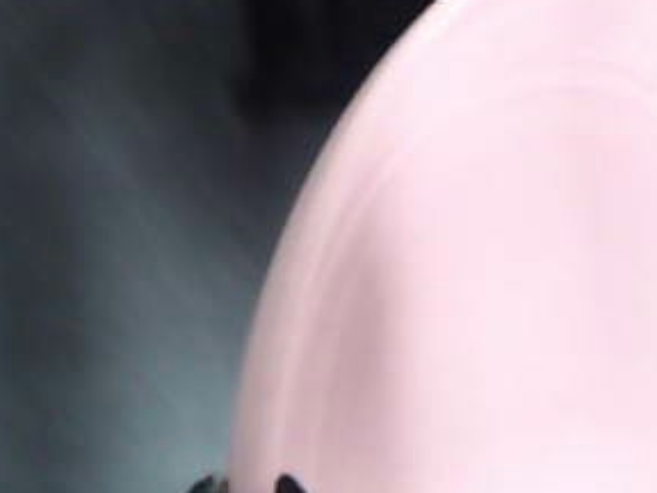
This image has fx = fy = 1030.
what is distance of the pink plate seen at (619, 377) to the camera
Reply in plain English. That's 7.3 inches.
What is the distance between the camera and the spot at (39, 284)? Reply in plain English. It's about 12.6 inches away.
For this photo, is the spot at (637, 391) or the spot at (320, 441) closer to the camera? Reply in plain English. That's the spot at (320, 441).
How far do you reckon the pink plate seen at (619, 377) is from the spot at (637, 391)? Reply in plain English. About 0.2 inches, straight-line.
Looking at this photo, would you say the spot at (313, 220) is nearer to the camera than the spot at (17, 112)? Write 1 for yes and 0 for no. 1
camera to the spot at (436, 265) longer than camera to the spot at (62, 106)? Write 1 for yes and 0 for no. 0
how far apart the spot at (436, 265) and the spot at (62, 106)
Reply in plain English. My estimate is 7.9 inches.
